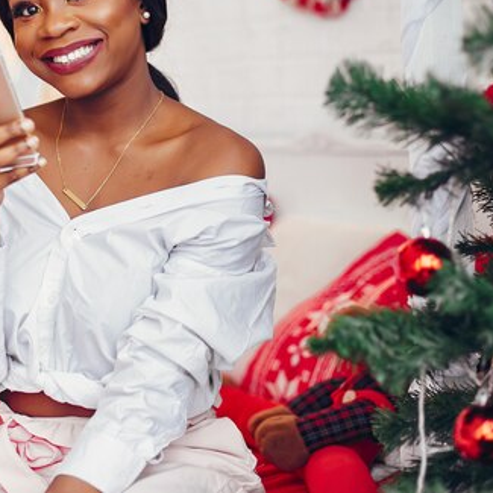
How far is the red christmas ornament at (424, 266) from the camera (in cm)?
104.2
